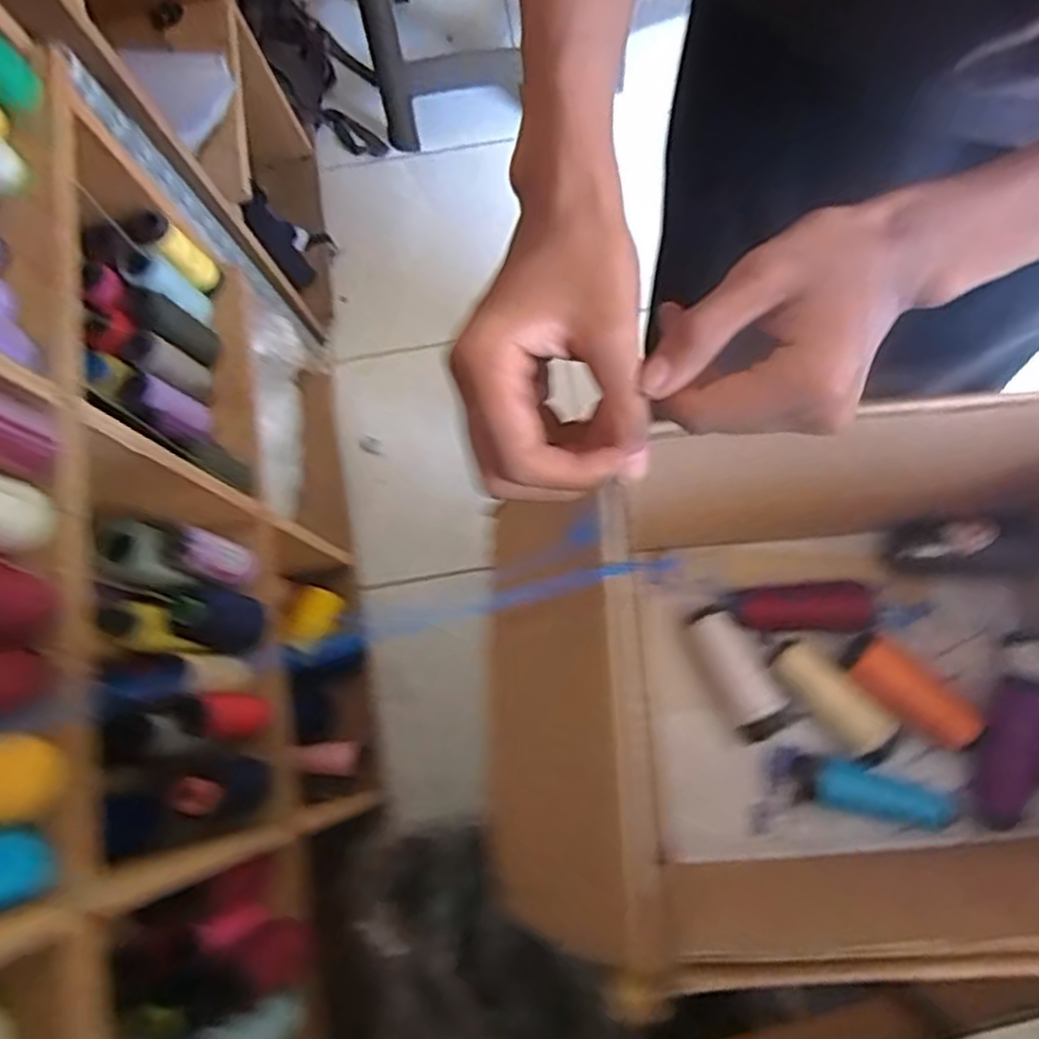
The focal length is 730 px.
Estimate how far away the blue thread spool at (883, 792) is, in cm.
58.7
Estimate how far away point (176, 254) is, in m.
0.809
